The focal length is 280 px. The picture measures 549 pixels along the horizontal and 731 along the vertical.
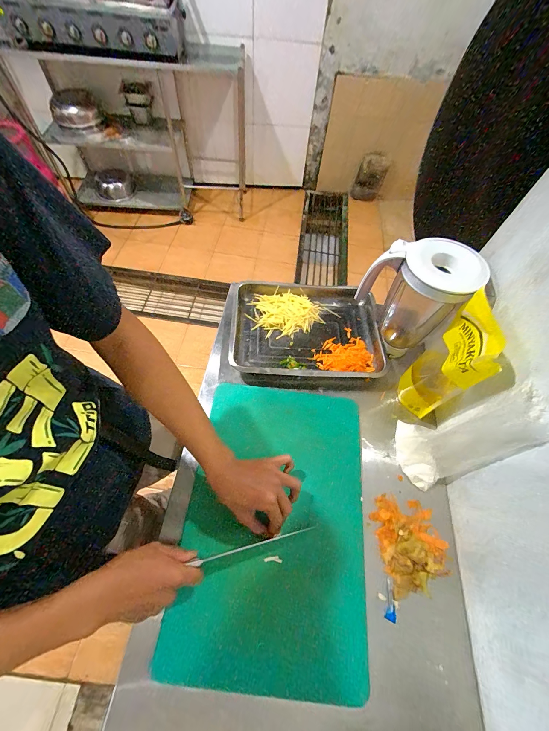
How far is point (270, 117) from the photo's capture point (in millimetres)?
1799

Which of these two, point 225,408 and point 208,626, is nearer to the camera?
point 208,626

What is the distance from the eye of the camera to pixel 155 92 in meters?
1.492

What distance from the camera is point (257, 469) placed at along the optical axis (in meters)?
0.458

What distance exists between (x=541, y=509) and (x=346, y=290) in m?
0.536

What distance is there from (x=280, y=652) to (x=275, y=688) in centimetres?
3.5

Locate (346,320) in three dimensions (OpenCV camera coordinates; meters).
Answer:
(0.179, -0.113, 0.711)

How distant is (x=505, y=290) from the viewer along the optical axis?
0.453 m

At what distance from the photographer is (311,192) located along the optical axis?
2158 mm

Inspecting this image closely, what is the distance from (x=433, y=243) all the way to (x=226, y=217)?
1.773 meters

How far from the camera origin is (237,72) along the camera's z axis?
146.4cm

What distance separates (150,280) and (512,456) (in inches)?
69.99

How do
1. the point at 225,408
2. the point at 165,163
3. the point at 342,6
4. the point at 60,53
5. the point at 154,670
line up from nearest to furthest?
1. the point at 154,670
2. the point at 225,408
3. the point at 60,53
4. the point at 342,6
5. the point at 165,163

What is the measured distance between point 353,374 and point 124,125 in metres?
1.993

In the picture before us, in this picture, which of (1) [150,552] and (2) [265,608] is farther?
(2) [265,608]

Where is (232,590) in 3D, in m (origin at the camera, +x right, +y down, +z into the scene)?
(-0.065, 0.342, 0.432)

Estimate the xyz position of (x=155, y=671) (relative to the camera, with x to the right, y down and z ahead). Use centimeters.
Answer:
(-15.8, 40.7, 37.7)

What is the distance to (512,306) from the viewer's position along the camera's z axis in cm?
43.6

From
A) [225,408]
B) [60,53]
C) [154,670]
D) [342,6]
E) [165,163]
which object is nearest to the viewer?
[154,670]

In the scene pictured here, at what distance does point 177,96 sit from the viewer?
1.655 metres

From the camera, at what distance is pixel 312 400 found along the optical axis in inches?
23.16

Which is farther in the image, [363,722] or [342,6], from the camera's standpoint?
[342,6]

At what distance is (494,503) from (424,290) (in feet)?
1.136
